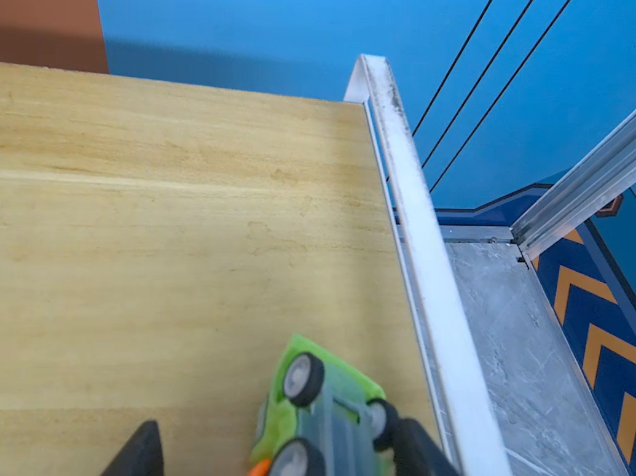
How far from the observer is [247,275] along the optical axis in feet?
0.444

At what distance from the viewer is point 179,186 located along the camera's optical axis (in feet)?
0.475

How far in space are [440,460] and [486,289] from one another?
0.548 meters

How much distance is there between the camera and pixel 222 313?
5.00 inches

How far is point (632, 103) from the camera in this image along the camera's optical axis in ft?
1.644

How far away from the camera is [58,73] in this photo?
15.5 cm

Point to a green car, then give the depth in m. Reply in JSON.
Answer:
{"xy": [324, 460], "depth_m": 0.079}

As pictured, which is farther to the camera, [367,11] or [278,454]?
[367,11]

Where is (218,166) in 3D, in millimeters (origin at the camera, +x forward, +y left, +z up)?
(154, 39, 26)

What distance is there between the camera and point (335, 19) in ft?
1.128

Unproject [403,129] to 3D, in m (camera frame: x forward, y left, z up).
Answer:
(0.152, -0.030, 0.038)

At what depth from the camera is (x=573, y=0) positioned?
374 mm

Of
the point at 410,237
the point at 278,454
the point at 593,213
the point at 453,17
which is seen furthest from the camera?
the point at 593,213

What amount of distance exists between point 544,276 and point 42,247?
70.7cm

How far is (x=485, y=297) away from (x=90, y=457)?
0.559m

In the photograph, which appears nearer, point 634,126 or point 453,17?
point 453,17

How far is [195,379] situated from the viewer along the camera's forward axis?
0.116 m

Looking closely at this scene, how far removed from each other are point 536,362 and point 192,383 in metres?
0.544

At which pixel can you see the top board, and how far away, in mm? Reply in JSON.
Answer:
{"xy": [22, 261], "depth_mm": 118}
